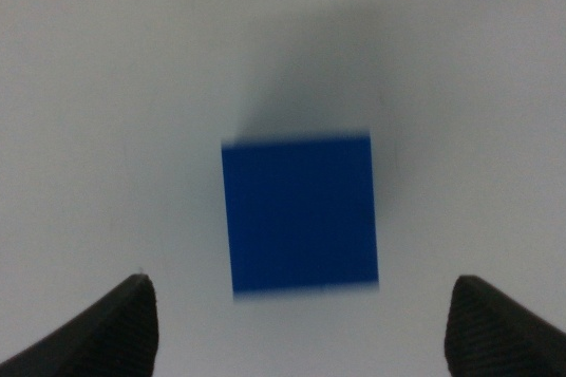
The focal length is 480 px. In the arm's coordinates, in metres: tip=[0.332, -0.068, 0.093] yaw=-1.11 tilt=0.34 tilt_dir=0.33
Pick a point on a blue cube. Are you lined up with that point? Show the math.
Blue cube: at (298, 182)
Spot straight below the gripper: (288, 288)
Error right in the image ≈ 0.003 m
Error up in the image ≈ 0.033 m
Image right, in the arm's axes = (cos(yaw), sin(yaw)) = (cos(-1.11), sin(-1.11)) = (0.445, -0.896)
Image up, in the arm's axes = (-sin(yaw), cos(yaw)) = (0.896, 0.445)
Move = error right · image right + error up · image up = 0.003 · (0.445, -0.896) + 0.033 · (0.896, 0.445) = (0.031, 0.012) m
New position = tip + move = (0.332, -0.068) + (0.031, 0.012) = (0.363, -0.056) m
Distance to move = √(0.031² + 0.012²) = 0.033 m
Lined up (within 0.02 m)? 0.033 ≥ 0.02, so no
